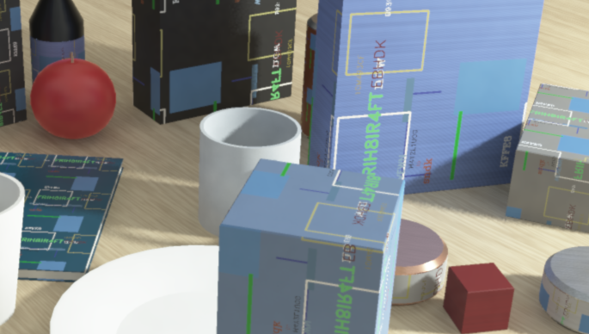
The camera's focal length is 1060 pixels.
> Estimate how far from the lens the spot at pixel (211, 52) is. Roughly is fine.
1.09 metres
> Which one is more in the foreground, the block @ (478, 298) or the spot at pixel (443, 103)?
The block @ (478, 298)
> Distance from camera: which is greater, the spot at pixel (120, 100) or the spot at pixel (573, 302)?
The spot at pixel (120, 100)
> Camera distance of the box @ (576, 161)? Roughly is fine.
0.91 metres
